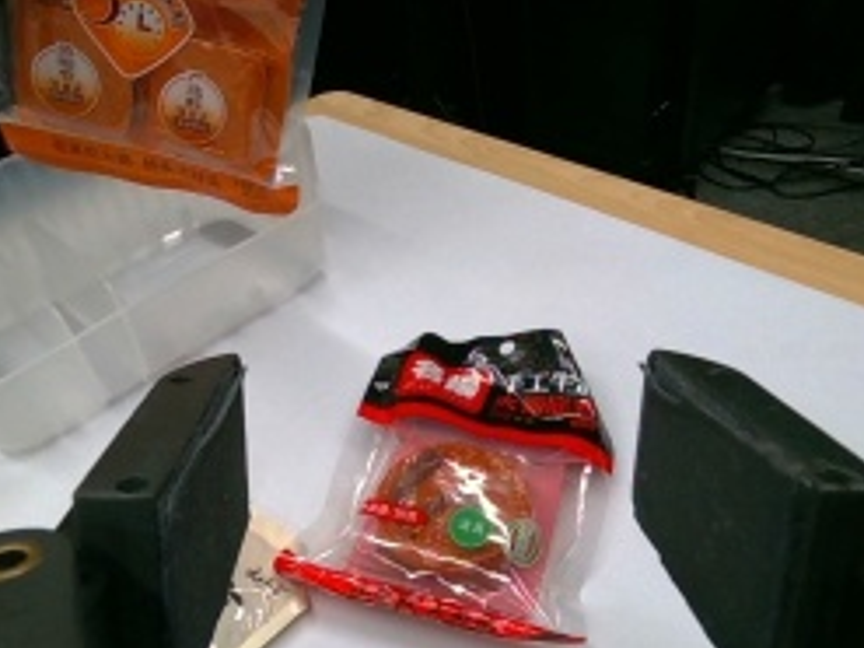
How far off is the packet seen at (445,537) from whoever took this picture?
I'd say 28.4 centimeters.

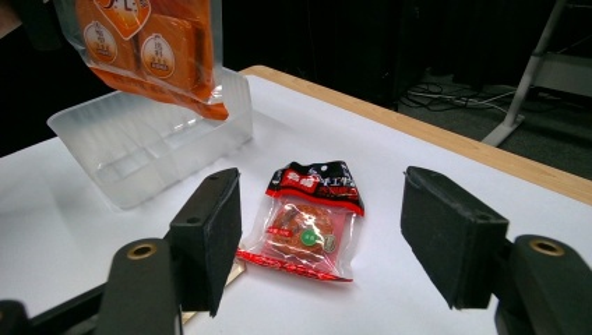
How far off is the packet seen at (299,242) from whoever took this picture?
I'd say 29.0 centimeters.

